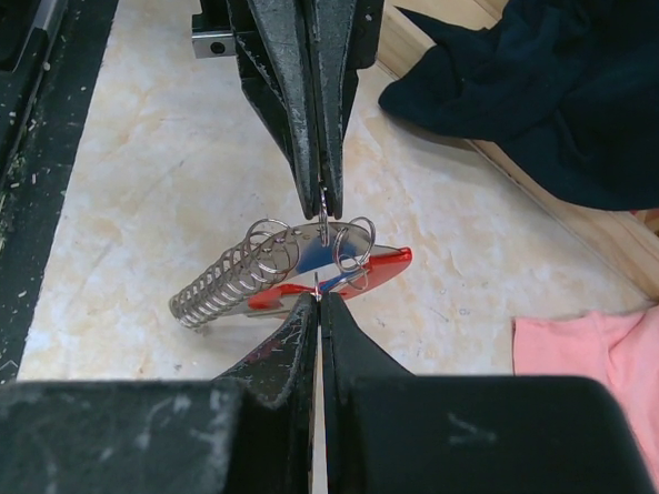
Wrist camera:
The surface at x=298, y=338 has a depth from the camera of 10 cm.
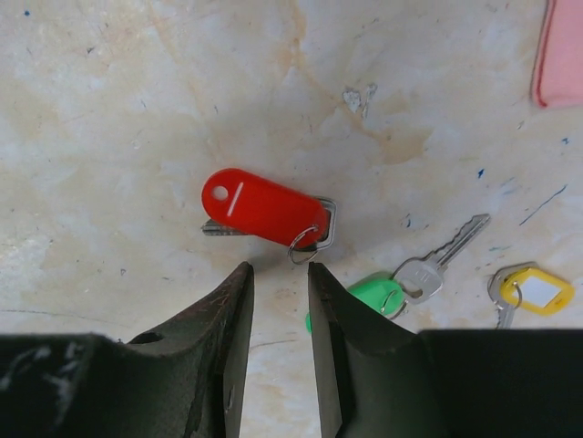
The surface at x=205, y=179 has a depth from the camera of 13 cm.
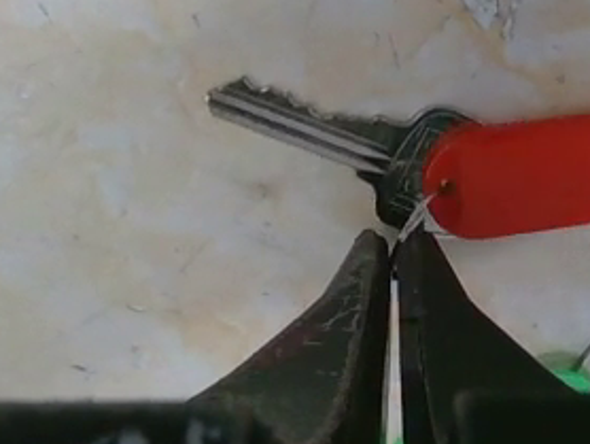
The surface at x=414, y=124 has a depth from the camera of 14 cm.
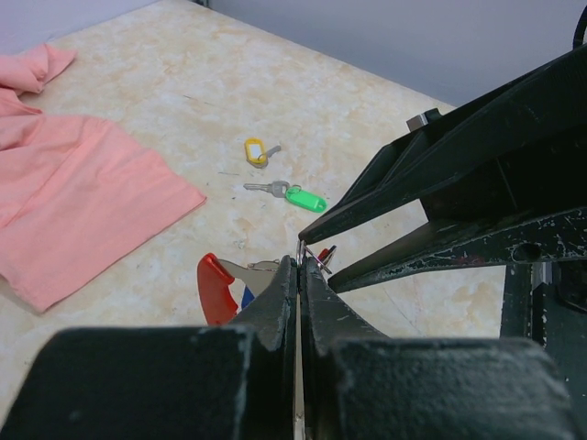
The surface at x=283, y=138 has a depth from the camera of 48 cm.
